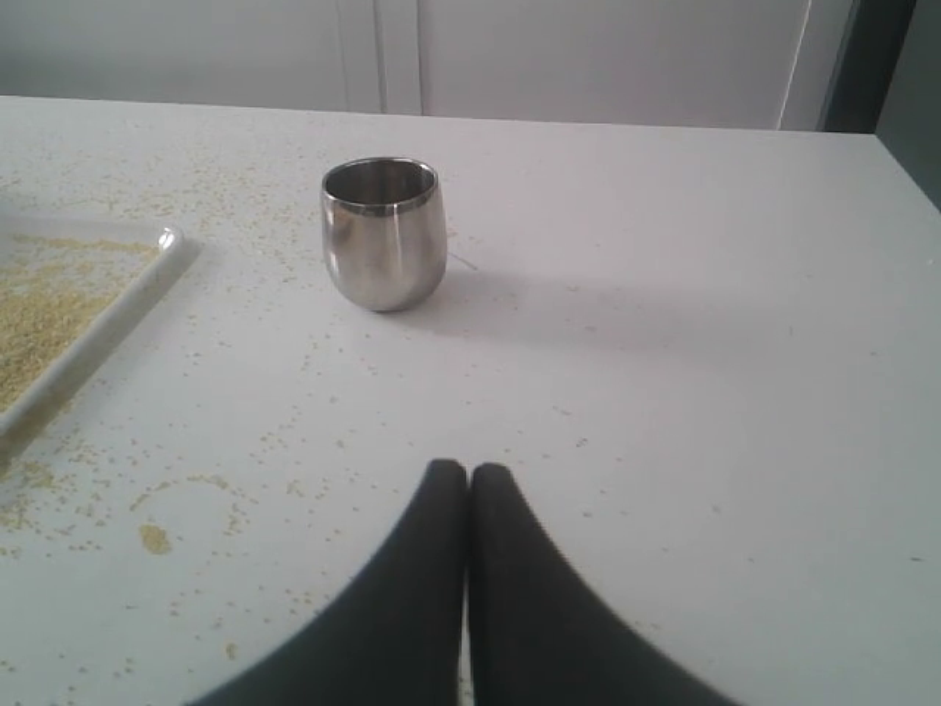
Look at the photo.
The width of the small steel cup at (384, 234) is 76 millimeters.
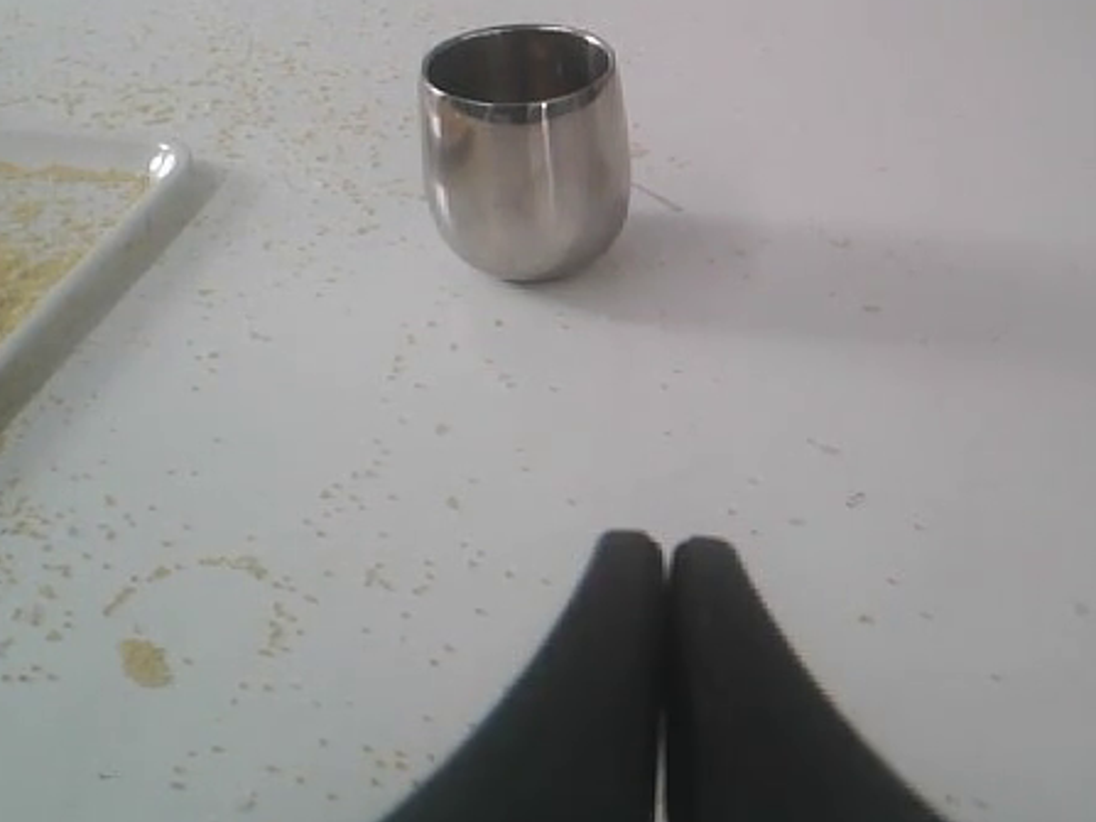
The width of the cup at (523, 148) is 77 millimeters.
